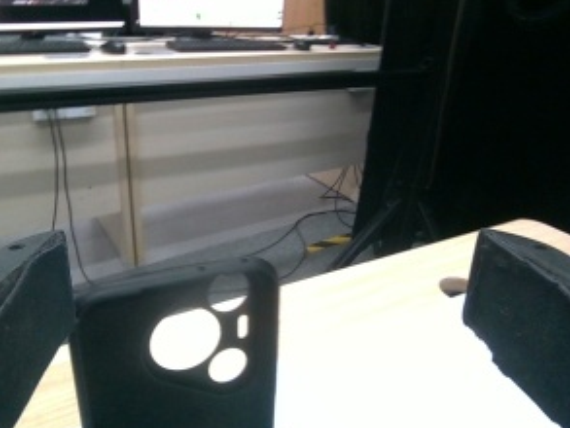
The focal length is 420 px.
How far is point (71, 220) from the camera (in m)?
1.375
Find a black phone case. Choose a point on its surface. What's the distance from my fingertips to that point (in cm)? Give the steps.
Where the fingertips would meet: at (260, 247), depth ≈ 11.4 cm
Black phone case: at (156, 409), depth ≈ 16.0 cm
Ahead = object depth - fingertip depth = 16.0 - 11.4 = 4.6 cm
Right of the fingertips ≈ -3.5 cm
Down from the fingertips ≈ 6.4 cm
Straight-line distance = √(ahead² + right² + down²) = √(4.6² + (-3.5)² + 6.4²) = 8.6 cm
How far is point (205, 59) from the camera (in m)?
1.359
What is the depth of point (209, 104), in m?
1.466
